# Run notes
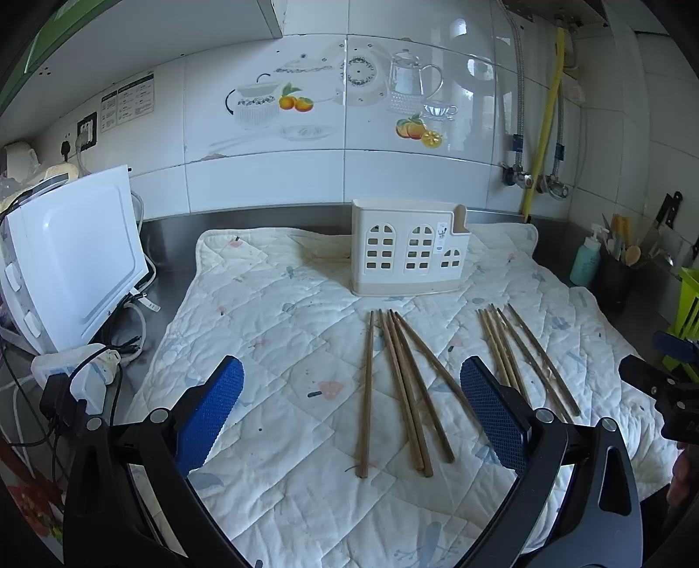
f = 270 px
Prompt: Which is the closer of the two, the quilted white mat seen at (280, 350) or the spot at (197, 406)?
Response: The spot at (197, 406).

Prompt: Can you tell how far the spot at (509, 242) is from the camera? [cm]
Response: Roughly 56.9 cm.

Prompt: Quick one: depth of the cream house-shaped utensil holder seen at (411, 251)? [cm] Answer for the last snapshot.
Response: Roughly 39.9 cm.

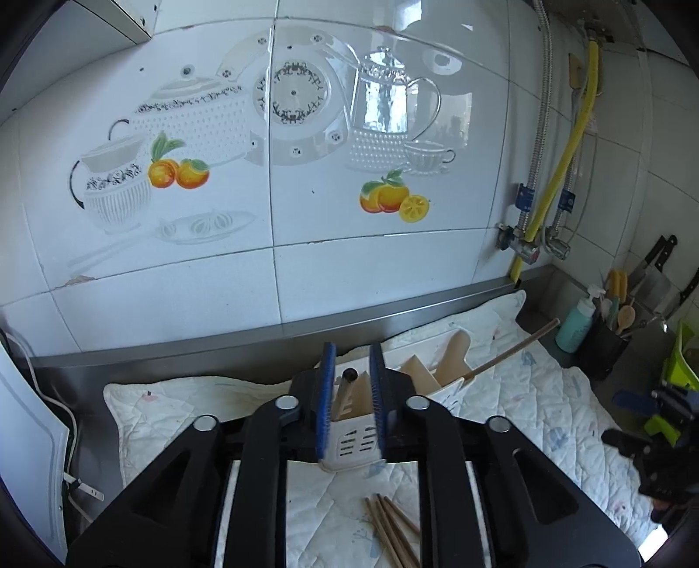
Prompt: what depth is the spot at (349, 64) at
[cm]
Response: Roughly 20.6 cm.

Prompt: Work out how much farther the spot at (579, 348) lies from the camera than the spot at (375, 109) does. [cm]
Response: Roughly 19.8 cm.

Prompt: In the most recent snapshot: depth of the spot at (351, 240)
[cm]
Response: Roughly 31.9 cm.

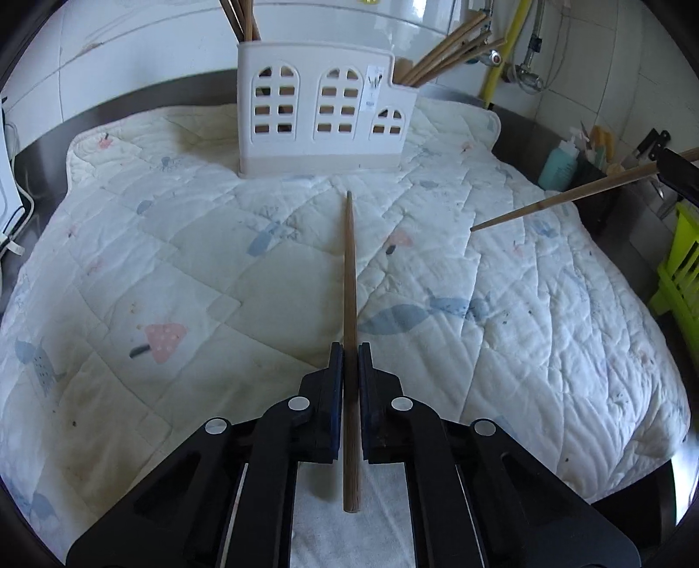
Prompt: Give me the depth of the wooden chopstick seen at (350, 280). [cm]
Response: Roughly 15.9 cm.

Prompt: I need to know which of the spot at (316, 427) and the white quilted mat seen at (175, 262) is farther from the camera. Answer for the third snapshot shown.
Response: The white quilted mat seen at (175, 262).

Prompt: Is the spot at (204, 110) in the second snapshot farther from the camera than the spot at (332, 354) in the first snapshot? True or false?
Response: False.

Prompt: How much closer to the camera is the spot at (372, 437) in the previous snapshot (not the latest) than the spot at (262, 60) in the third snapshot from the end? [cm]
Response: 11.8 cm.

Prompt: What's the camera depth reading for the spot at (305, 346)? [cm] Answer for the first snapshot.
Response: Roughly 32.1 cm.

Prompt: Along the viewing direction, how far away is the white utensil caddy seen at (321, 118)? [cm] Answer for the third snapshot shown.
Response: Roughly 22.7 cm.

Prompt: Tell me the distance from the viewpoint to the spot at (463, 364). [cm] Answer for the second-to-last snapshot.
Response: Roughly 30.6 cm.

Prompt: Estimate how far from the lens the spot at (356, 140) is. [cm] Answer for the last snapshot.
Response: Roughly 25.8 cm.

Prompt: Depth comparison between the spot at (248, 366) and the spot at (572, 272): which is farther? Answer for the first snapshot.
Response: The spot at (572, 272).

